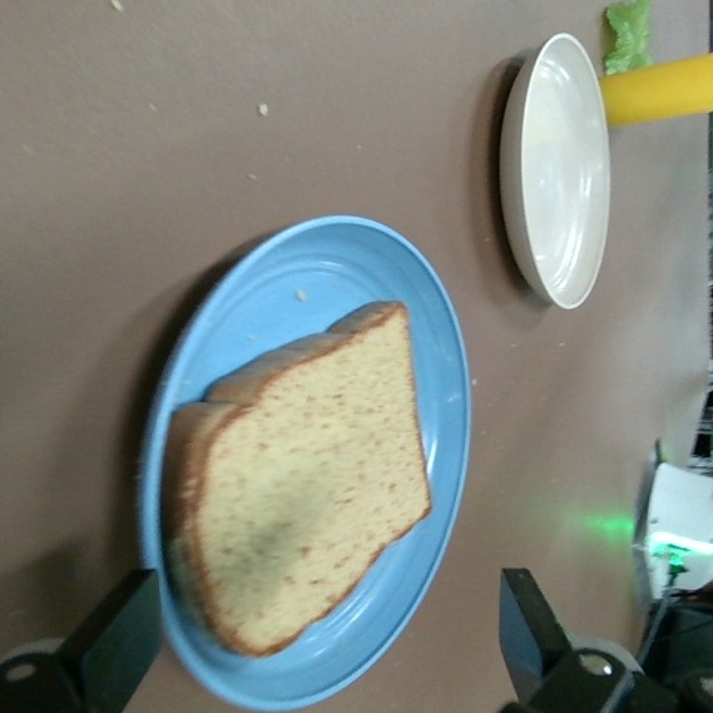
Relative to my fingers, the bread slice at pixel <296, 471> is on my left.
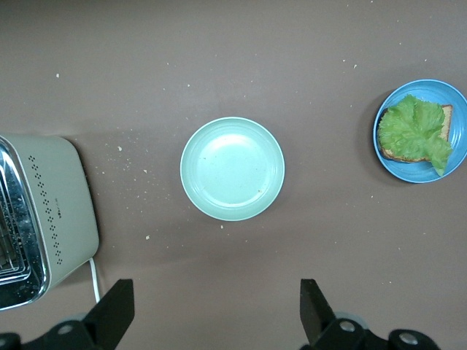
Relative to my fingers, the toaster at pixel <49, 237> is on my left.
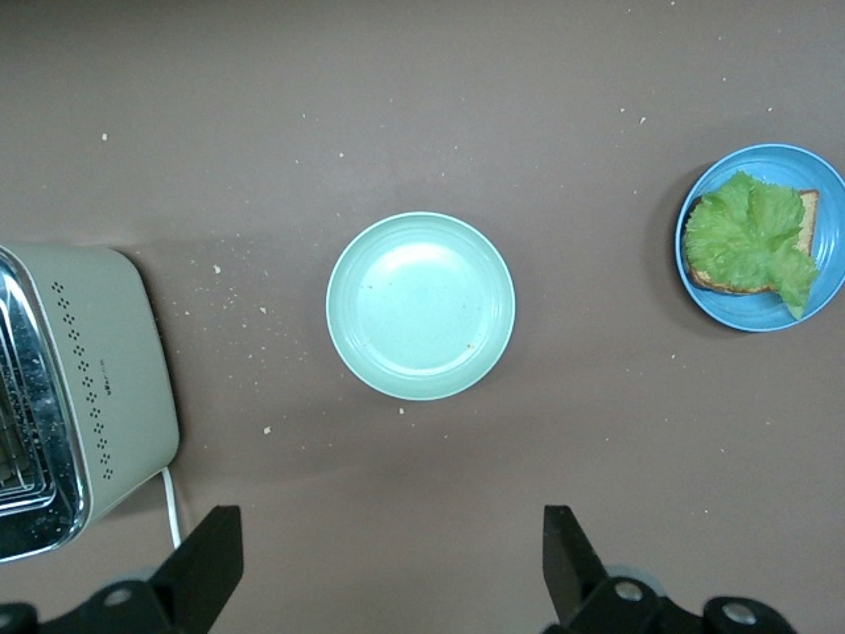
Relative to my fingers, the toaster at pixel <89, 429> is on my left.
